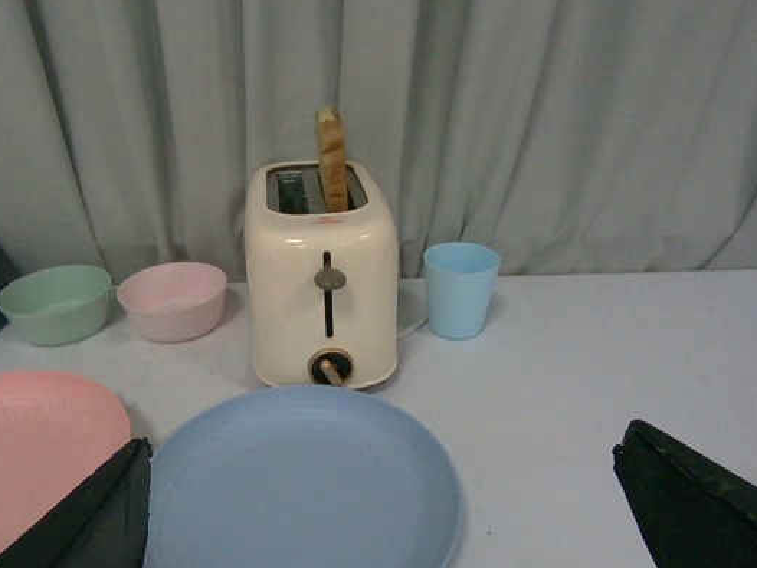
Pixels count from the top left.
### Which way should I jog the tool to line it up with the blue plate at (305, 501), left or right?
Left, judging by the image.

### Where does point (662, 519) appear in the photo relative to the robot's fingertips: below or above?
Point (662, 519) appears below the robot's fingertips in the photo.

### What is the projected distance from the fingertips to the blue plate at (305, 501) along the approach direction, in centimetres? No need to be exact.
Still 21cm.

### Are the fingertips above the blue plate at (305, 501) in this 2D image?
Yes.

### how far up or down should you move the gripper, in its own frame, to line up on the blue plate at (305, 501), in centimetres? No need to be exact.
It's 26cm down in the gripper's frame.

